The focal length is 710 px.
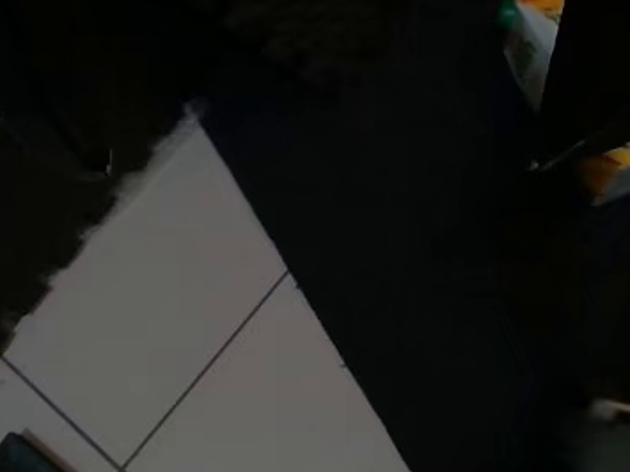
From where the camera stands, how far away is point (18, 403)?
61.5 cm

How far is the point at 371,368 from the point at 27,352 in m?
0.318

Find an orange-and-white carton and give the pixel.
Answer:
[542,20]

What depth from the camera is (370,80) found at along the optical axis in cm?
72.7

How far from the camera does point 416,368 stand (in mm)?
615

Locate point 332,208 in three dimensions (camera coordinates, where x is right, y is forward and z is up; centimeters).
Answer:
(1.6, 67.6, 2.6)

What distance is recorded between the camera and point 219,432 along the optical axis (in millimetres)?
603

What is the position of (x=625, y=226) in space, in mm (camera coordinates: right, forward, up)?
(277, 648, 8)

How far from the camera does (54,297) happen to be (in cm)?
65.3

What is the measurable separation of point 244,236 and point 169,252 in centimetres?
7.3

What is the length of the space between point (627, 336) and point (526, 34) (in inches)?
11.24

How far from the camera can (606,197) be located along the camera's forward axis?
64.4 cm

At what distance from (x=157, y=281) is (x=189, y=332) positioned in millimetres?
60

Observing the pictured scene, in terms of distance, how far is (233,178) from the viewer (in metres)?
0.693

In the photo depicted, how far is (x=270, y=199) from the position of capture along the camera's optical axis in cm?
68.3
